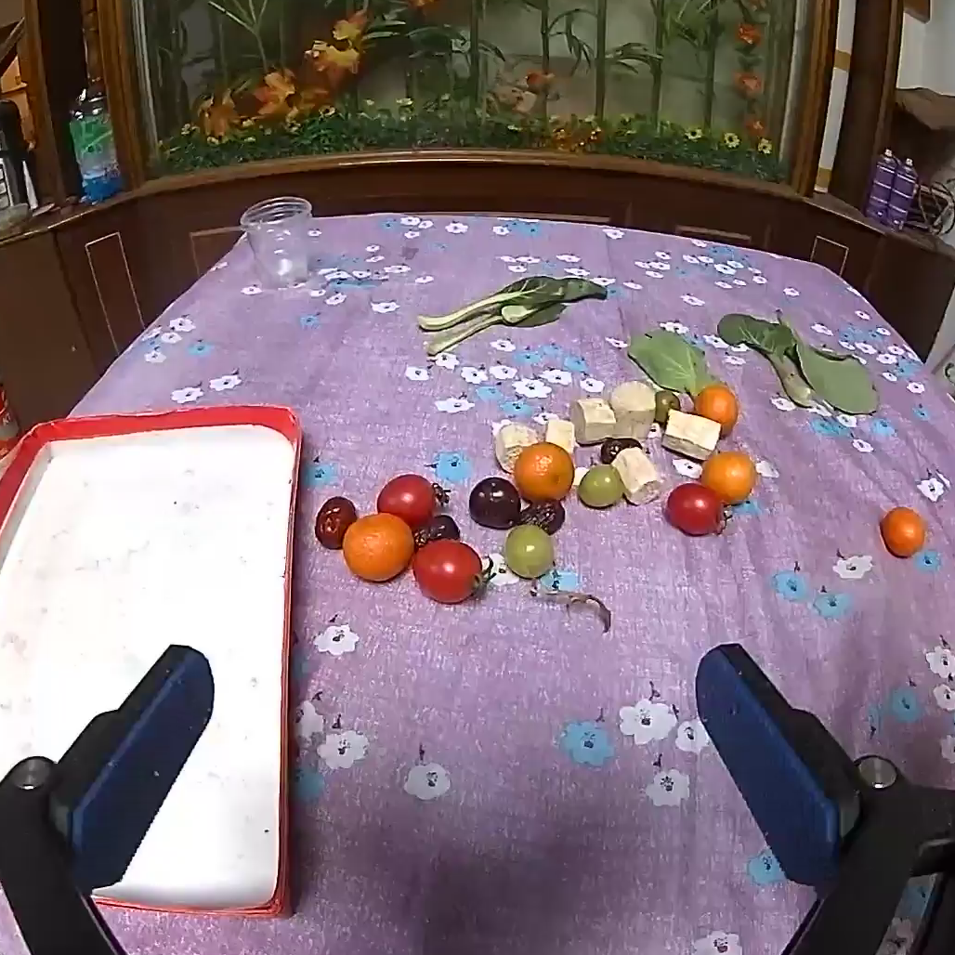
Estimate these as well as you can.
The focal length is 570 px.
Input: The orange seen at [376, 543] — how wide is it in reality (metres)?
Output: 0.035 metres.
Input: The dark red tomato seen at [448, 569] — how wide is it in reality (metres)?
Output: 0.032 metres.
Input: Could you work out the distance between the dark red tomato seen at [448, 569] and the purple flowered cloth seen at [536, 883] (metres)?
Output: 0.151 metres.
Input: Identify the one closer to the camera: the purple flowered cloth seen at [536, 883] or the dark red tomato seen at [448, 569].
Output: The purple flowered cloth.
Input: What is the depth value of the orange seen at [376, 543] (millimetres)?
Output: 282 millimetres.
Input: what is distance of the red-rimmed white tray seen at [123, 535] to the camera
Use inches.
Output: 12.0 inches.
